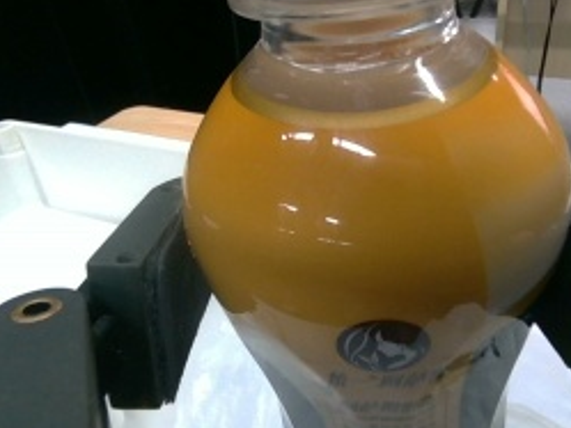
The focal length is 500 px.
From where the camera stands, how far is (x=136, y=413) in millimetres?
288

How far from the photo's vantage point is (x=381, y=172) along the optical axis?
0.058 metres

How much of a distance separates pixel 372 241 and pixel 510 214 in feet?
0.059

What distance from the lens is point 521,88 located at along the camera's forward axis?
0.224 feet

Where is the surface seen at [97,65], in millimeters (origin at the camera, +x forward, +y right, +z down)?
(1495, -546, -438)

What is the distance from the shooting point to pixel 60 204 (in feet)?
1.563

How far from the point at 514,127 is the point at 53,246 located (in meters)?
0.435

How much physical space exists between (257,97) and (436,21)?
26 mm

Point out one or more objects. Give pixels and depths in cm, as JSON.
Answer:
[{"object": "bottle", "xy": [377, 227], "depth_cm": 5.8}]

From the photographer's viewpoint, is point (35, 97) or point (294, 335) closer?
point (294, 335)

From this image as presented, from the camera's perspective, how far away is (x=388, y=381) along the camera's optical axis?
0.070m

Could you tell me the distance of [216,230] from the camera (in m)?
0.070

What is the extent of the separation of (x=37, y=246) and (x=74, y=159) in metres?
0.079

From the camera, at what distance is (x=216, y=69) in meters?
1.528

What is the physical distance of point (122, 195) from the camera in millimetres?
426

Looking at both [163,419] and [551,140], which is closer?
[551,140]

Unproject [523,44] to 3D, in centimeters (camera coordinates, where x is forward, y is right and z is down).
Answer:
(134.4, 68.2, -48.6)

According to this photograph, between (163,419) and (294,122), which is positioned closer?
(294,122)
